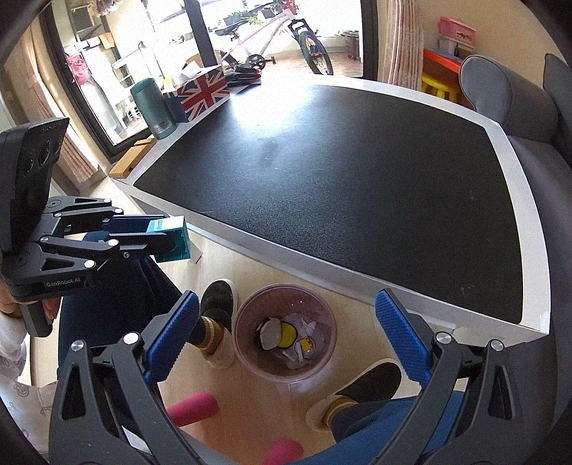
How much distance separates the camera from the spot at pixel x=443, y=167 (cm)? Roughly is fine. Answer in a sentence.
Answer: I'd estimate 25cm.
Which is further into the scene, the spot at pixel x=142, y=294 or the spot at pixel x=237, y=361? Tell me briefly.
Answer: Farther: the spot at pixel x=237, y=361
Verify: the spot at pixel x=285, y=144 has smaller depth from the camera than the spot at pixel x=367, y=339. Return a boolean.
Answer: true
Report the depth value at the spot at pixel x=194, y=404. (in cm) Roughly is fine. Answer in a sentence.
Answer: Its depth is about 42cm.
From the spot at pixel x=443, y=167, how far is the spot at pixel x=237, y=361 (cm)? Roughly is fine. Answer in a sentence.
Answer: The distance is about 67cm.
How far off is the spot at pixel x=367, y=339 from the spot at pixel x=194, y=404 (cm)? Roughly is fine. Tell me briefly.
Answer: About 52cm, straight-line.
